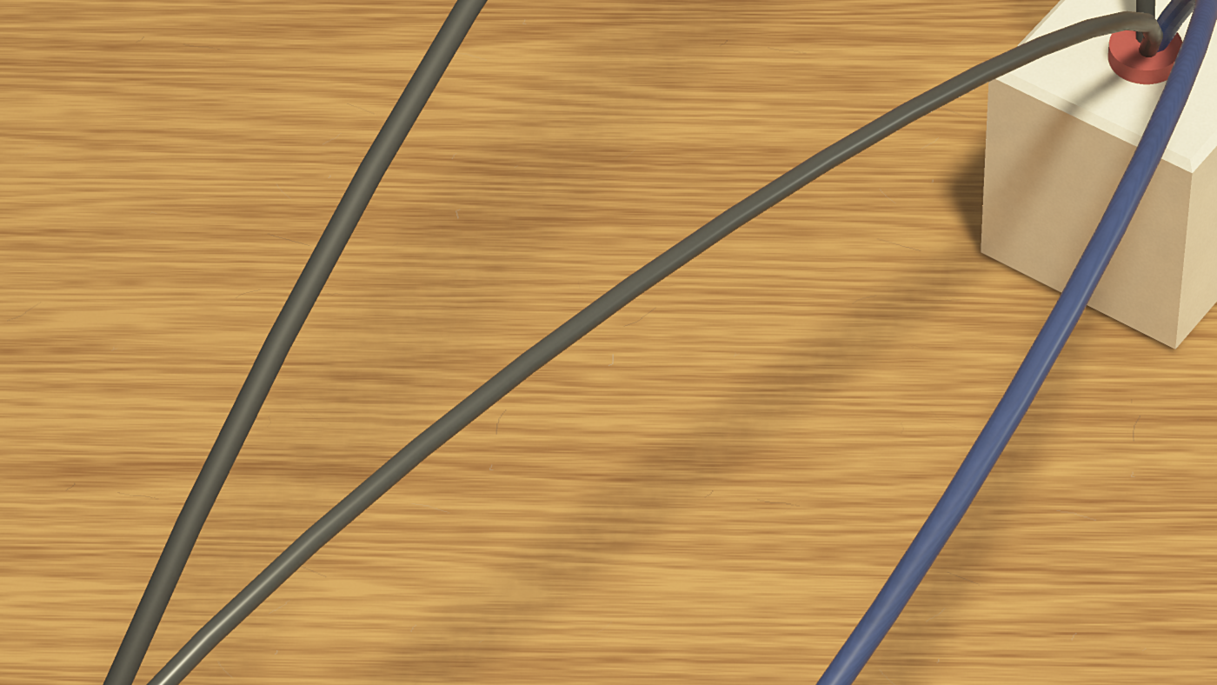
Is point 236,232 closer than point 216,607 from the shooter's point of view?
No

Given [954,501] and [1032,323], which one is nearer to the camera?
[954,501]

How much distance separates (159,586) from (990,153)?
15.10 inches

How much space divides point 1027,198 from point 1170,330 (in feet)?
0.164

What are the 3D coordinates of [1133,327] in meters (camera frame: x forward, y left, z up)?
(1.164, -0.136, 0.004)

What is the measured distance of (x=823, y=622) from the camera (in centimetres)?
110.5

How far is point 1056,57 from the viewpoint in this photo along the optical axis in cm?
113.6

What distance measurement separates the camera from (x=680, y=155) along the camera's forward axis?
121.3cm

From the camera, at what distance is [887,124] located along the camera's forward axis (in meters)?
0.997

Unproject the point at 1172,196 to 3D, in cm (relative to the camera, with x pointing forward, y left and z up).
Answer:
(112.0, -14.0, 3.6)

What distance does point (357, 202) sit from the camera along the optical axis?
84.7cm

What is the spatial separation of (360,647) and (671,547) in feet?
0.270

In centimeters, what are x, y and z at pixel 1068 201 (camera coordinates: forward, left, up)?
(114.7, -11.7, 3.6)

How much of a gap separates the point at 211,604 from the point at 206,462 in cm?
28.5

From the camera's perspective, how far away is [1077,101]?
3.691 ft

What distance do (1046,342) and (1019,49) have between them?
9.9 cm

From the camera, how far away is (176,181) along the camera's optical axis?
1212 mm

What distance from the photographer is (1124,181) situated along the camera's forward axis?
100.0cm

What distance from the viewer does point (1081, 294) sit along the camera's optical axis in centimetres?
97.5

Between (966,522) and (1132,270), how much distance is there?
0.265ft

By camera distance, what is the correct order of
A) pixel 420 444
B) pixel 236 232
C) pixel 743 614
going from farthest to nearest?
pixel 236 232 > pixel 743 614 > pixel 420 444

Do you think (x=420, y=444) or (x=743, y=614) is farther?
(x=743, y=614)

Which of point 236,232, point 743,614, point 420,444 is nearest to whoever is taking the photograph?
point 420,444
